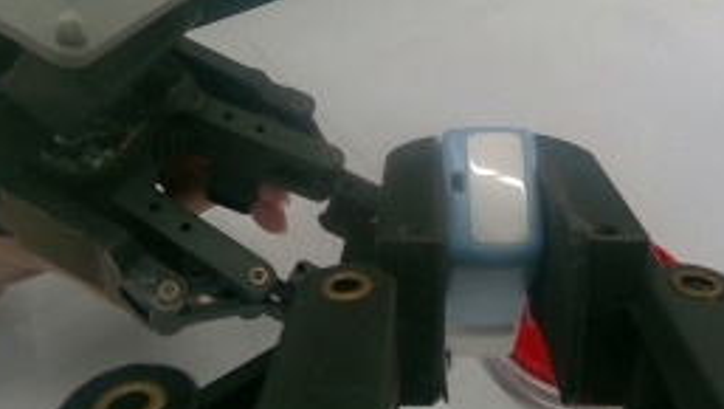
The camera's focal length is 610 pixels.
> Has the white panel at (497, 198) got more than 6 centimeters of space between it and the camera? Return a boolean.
true
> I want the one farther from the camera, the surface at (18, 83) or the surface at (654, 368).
the surface at (18, 83)
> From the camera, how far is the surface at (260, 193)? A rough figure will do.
21 centimeters
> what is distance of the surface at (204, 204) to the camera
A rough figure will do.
23 centimeters
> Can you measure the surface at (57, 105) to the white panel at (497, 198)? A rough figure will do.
11 centimeters
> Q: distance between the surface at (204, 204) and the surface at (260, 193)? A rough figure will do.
3 centimeters
